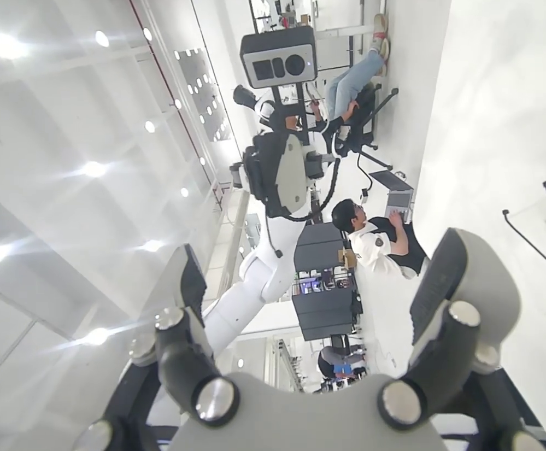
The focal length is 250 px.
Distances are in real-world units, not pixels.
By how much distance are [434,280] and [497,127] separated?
297 mm

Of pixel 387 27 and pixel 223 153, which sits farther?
pixel 223 153

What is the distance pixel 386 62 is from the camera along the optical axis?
2.072m

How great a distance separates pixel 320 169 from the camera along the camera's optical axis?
0.218m

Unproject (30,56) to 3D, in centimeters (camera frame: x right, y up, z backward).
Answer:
(-317.8, 225.8, -383.0)

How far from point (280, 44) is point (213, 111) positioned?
679.1cm

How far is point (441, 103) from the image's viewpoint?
348 mm

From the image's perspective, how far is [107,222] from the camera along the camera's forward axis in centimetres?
446.1

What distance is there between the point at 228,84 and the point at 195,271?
6.845m

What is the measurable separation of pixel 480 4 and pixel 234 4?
688.8cm

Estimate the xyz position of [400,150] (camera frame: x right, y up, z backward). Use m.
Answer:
(1.140, 0.664, -2.002)

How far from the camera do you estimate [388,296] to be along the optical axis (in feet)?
9.620

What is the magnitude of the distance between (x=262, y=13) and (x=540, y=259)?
6922 mm

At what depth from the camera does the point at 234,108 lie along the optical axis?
6.163 metres

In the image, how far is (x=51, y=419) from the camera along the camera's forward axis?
3464 millimetres

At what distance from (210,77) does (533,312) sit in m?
7.018

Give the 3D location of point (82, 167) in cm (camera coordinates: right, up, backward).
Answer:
(-283.9, 88.1, -425.4)

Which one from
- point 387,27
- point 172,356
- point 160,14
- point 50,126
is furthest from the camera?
point 160,14

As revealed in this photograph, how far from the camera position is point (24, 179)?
3654 millimetres

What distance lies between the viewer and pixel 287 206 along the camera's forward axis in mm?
190

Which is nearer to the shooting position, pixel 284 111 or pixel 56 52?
pixel 284 111

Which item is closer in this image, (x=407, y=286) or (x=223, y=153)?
(x=407, y=286)

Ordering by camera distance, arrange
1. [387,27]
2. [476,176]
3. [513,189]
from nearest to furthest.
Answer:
1. [513,189]
2. [476,176]
3. [387,27]
